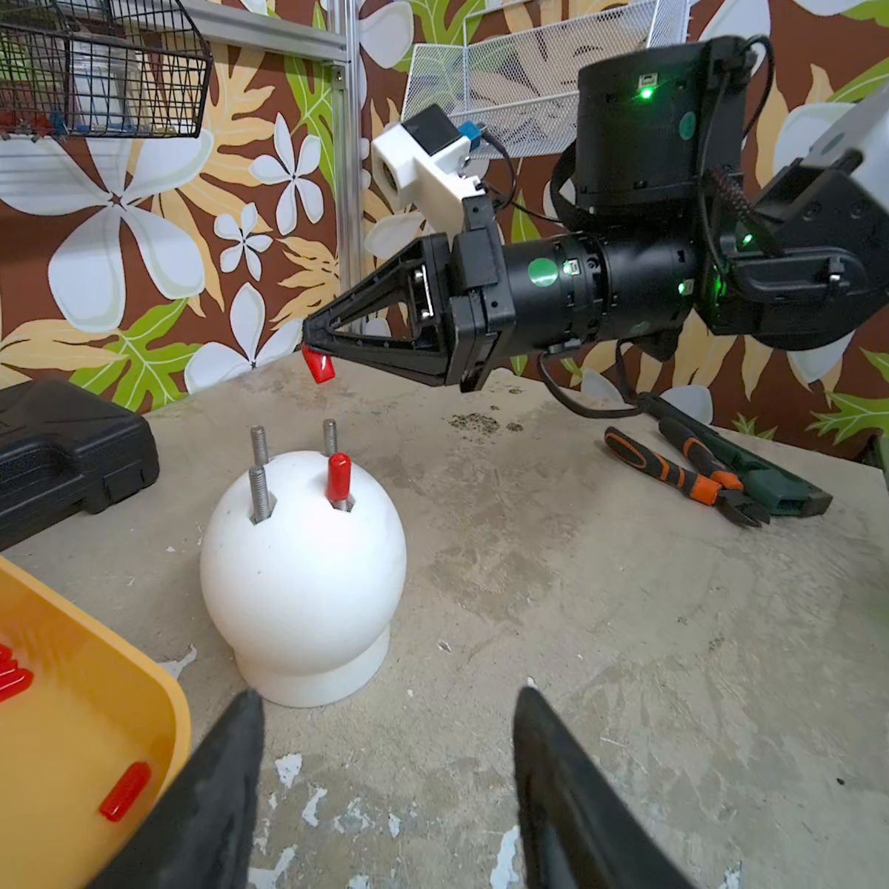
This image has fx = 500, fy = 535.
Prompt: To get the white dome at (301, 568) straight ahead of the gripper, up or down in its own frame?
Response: down

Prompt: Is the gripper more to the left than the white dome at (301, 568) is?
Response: No.

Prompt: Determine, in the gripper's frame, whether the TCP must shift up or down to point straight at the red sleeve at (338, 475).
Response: down

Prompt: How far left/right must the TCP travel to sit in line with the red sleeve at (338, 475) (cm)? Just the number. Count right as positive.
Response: -2.7

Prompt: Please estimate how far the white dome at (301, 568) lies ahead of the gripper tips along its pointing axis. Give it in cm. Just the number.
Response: 13.3

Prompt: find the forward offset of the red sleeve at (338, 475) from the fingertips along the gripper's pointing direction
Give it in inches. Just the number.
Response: 6.2

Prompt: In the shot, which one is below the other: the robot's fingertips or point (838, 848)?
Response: Point (838, 848).

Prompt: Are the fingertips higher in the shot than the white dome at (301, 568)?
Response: No.

